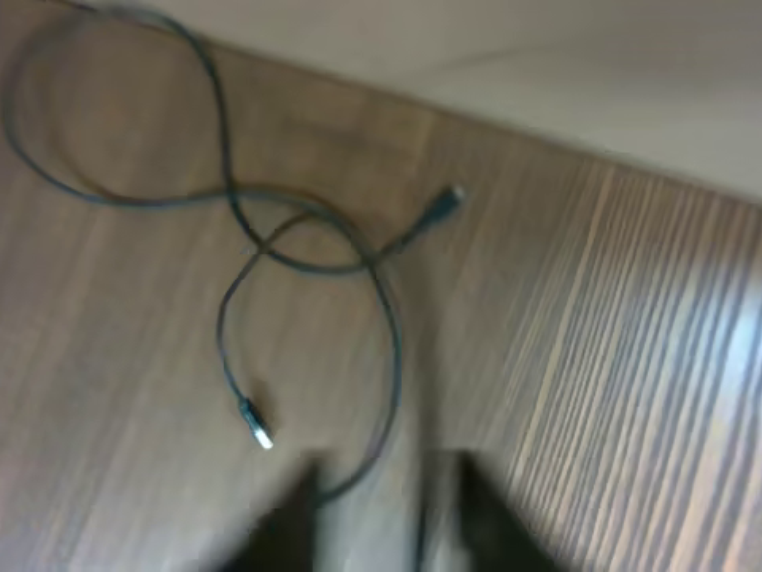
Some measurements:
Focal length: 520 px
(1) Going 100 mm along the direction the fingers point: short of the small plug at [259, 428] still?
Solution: yes
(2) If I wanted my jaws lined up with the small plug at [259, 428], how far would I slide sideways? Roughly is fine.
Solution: left: 0.09 m
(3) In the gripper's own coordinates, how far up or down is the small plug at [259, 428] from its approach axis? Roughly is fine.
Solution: down: 0.16 m
